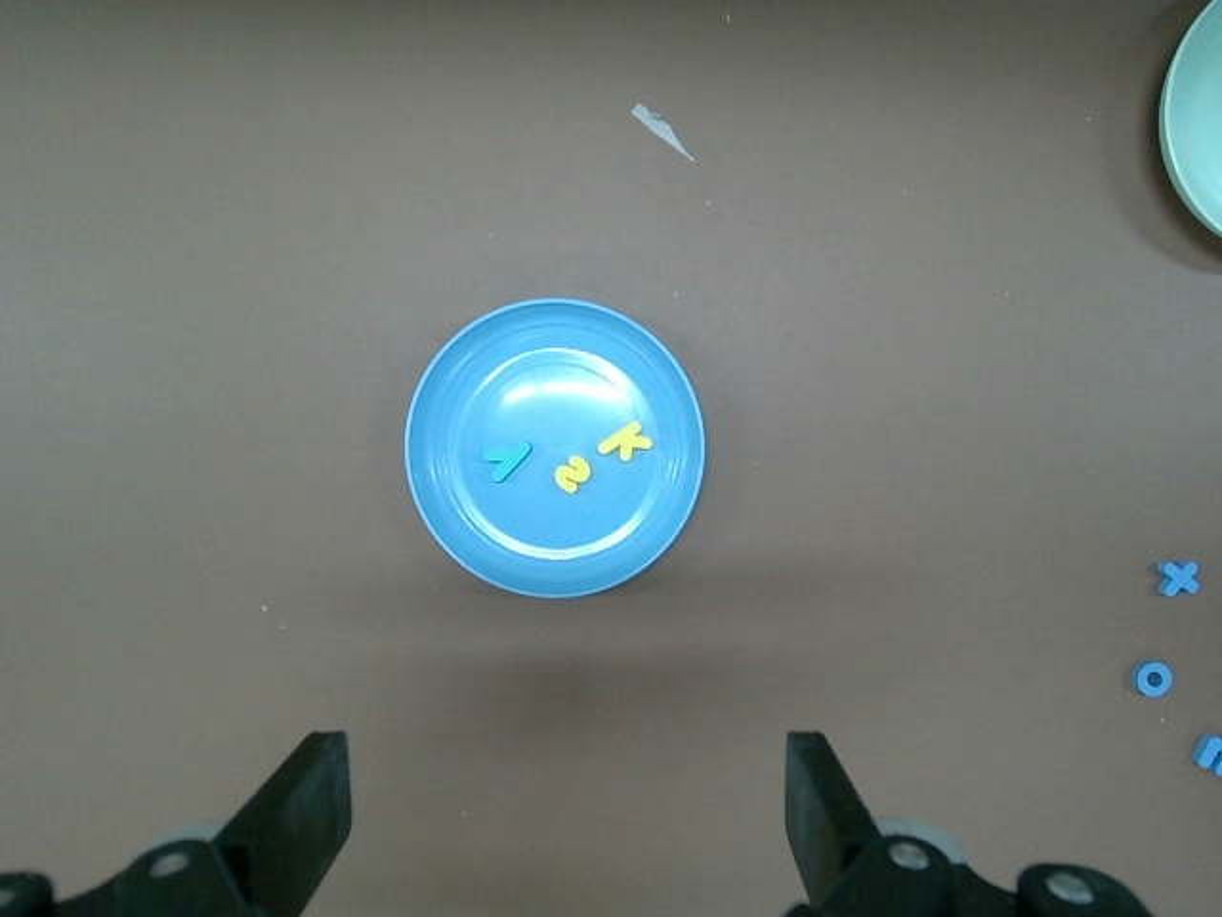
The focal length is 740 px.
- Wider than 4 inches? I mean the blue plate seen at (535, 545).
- Yes.
